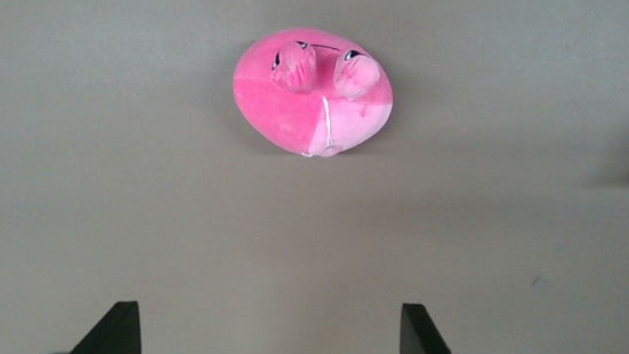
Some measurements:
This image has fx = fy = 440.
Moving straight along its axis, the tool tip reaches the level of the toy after thirty-two centimetres.
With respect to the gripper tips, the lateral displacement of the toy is two centimetres right.
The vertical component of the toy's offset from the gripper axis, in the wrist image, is eleven centimetres up.
